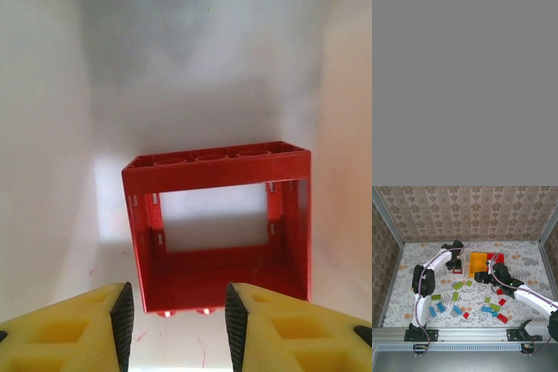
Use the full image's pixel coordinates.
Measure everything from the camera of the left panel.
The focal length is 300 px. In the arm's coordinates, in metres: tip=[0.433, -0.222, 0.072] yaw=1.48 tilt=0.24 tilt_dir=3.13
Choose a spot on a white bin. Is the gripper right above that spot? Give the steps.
White bin: at (17, 155)
Spot straight below the gripper: (180, 238)
Offset right in the picture ≈ -0.075 m
Offset up in the picture ≈ 0.039 m
Picture right, in the arm's axes = (cos(yaw), sin(yaw)) = (cos(1.48), sin(1.48)) = (0.091, 0.996)
Picture up, in the arm's axes = (-sin(yaw), cos(yaw)) = (-0.996, 0.091)
Move = offset right × picture right + offset up × picture up = -0.075 × (0.091, 0.996) + 0.039 × (-0.996, 0.091) = (-0.046, -0.071) m
Goal = tip + move = (0.433, -0.222) + (-0.046, -0.071) = (0.387, -0.293) m
Distance to move = √((-0.046)² + (-0.071)²) = 0.085 m
Lined up (within 0.02 m)? 0.085 ≥ 0.02, so no
